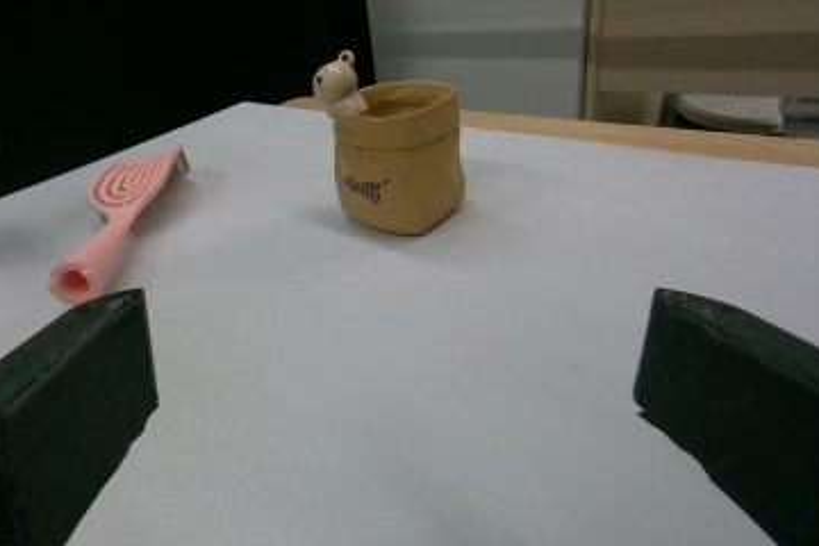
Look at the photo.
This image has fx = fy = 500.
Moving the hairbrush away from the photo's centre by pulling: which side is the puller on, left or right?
left
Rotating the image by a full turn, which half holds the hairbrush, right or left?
left
